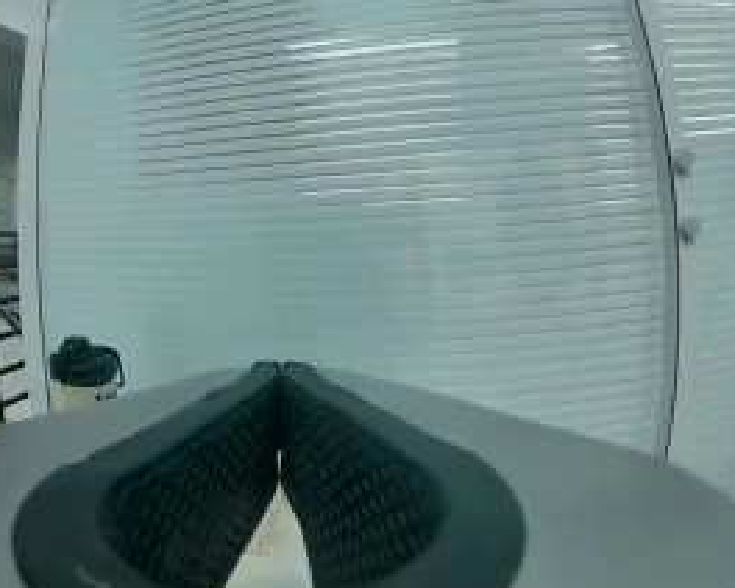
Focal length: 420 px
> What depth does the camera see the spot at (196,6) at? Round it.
56 centimetres
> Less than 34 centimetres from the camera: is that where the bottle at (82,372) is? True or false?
false
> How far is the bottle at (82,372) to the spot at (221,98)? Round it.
47 centimetres
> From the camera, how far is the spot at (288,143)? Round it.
60 centimetres
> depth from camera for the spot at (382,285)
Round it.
63 centimetres
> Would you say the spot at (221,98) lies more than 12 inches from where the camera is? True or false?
true
